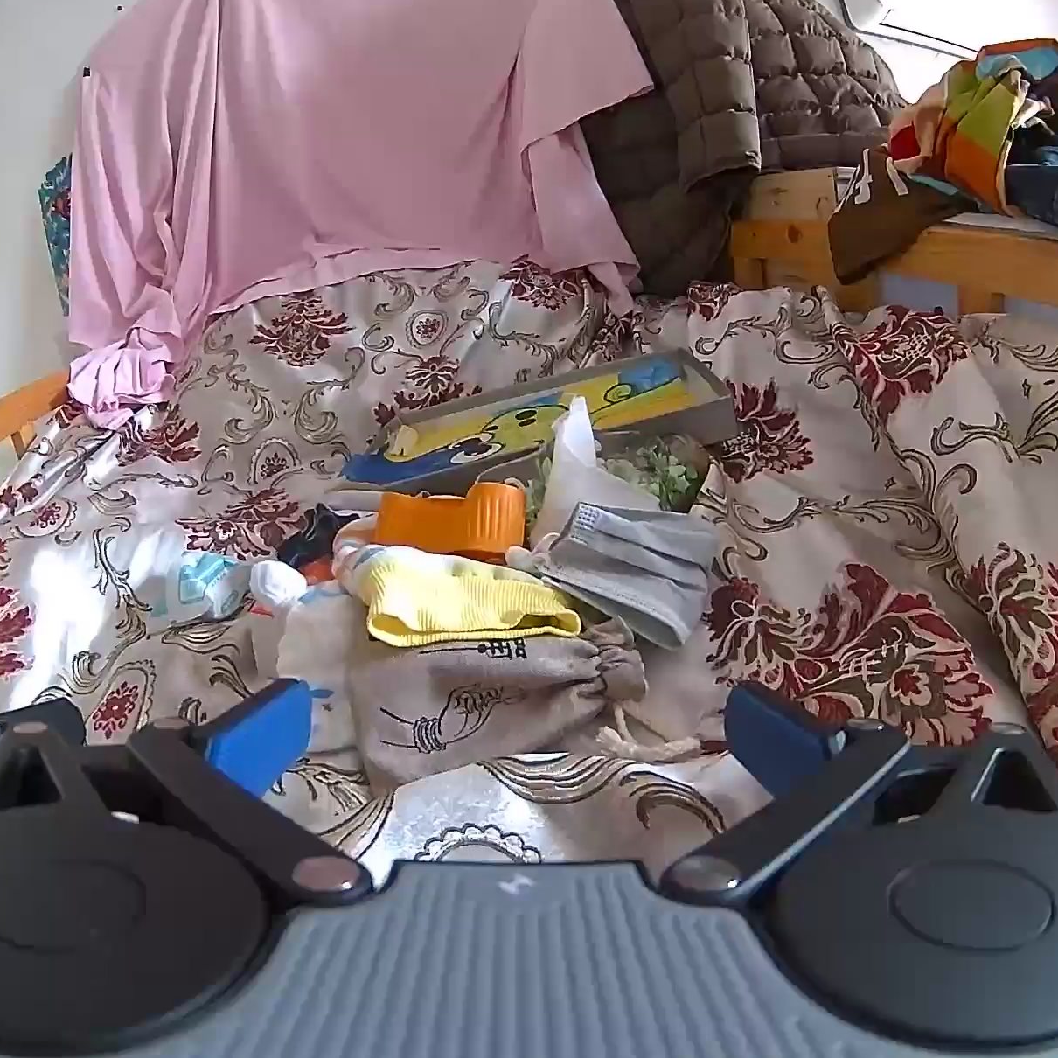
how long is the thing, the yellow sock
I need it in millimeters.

108 mm

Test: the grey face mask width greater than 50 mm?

yep

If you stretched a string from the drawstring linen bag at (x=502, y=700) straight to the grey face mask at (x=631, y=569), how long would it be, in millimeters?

99 mm

